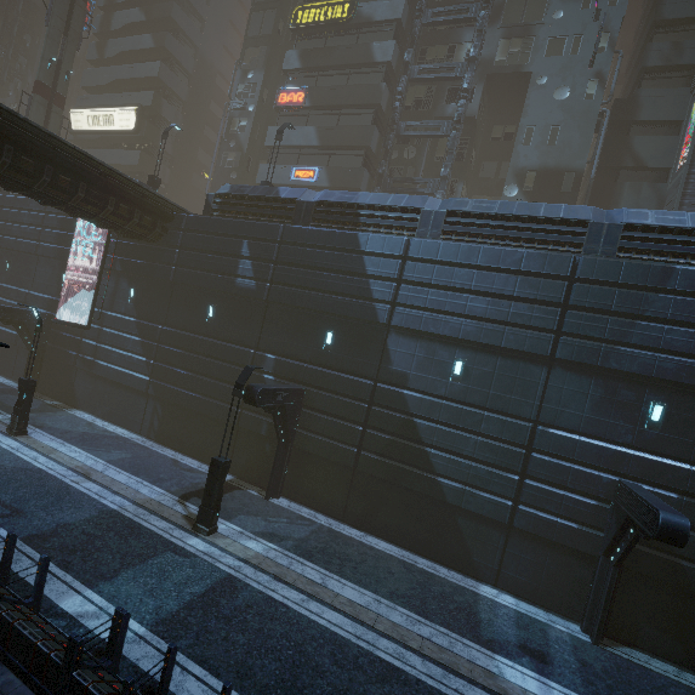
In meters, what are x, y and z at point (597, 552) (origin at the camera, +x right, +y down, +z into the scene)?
(8.00, 6.59, 12.46)

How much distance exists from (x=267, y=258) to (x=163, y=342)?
732 centimetres

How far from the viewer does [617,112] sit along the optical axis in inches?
1035

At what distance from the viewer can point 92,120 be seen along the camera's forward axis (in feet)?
135

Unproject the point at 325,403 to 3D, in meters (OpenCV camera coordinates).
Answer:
(-0.94, 2.38, 16.35)

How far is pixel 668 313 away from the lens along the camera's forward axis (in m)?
12.5

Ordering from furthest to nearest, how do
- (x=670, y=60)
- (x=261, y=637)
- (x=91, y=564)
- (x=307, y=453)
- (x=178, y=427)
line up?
(x=670, y=60)
(x=178, y=427)
(x=307, y=453)
(x=91, y=564)
(x=261, y=637)

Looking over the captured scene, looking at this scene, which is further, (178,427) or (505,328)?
(178,427)

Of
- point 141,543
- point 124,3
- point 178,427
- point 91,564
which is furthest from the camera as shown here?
point 124,3

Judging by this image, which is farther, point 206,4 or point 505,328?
point 206,4

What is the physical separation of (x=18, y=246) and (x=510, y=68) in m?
35.3

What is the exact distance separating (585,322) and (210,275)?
16.2 meters

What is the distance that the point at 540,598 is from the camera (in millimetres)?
13049

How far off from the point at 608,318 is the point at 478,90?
22.9m

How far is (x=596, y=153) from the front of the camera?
25.5 meters

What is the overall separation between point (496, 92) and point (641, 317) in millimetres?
24696

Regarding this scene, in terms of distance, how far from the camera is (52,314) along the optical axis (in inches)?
919

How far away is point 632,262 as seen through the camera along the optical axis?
42.6 ft

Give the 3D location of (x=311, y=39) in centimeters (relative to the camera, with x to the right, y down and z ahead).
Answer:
(-285, -2373, 3064)

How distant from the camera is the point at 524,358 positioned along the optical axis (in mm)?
14005

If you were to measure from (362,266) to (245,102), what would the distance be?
26275 millimetres

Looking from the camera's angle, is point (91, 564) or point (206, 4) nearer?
point (91, 564)

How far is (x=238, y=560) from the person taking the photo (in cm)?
1145
